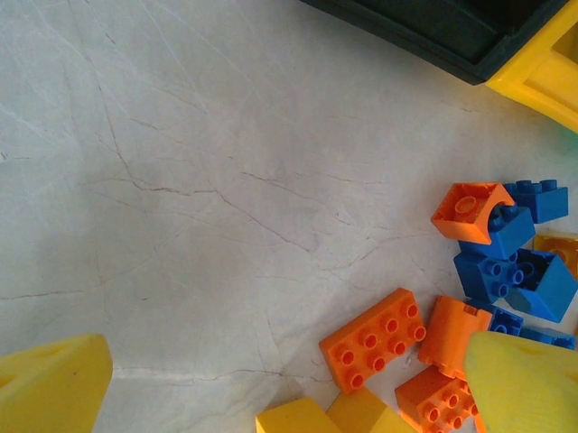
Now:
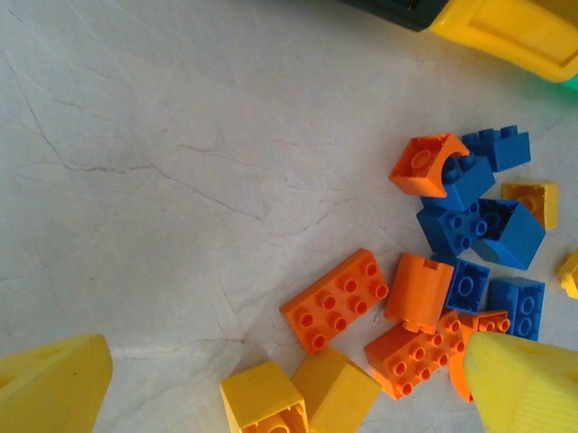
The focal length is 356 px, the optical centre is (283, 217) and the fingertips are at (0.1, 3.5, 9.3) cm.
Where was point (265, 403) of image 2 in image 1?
out of view
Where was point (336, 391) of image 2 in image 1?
out of view
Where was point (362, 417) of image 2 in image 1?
out of view
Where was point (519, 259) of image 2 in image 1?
[553, 311]
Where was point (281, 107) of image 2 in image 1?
[339, 144]
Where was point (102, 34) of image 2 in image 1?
[185, 62]
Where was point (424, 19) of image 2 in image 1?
[484, 75]
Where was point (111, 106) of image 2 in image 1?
[184, 130]
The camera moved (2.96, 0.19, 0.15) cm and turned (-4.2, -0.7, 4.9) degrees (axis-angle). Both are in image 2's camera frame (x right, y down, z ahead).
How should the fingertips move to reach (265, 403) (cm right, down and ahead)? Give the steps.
Match in image 1: out of view, so can't triangulate
Estimated depth ≈ 16.4 cm
Right of the camera = (x − centre x) × depth / focal length = (265 − 283) × 16.4 / 356 = -0.8 cm
Down from the camera = (y − centre y) × depth / focal length = (403 − 217) × 16.4 / 356 = 8.6 cm
Offset = (right, down, depth) − fingertips = (-0.8, 8.6, 16.4) − (0.1, 3.5, 9.3) = (-0.9, 5.1, 7.1) cm
Would closing now pinch that exact spot? no
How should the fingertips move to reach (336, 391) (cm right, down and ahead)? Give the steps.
Match in image 1: out of view, so can't triangulate
Estimated depth ≈ 18.3 cm
Right of the camera = (x − centre x) × depth / focal length = (336 − 283) × 18.3 / 356 = 2.7 cm
Down from the camera = (y − centre y) × depth / focal length = (391 − 217) × 18.3 / 356 = 8.9 cm
Offset = (right, down, depth) − fingertips = (2.7, 8.9, 18.3) − (0.1, 3.5, 9.3) = (2.6, 5.4, 9.0) cm
Would closing now pinch that exact spot? no
